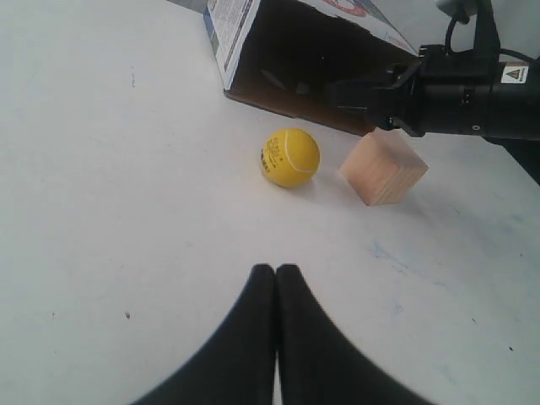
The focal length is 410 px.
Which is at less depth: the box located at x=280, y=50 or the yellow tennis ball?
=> Pretty sure it's the yellow tennis ball.
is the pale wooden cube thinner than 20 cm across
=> Yes
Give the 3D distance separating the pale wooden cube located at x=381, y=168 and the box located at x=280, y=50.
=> roughly 17.9 cm
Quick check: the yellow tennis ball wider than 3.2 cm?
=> Yes
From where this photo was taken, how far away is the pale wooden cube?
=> 45.0 cm from the camera.
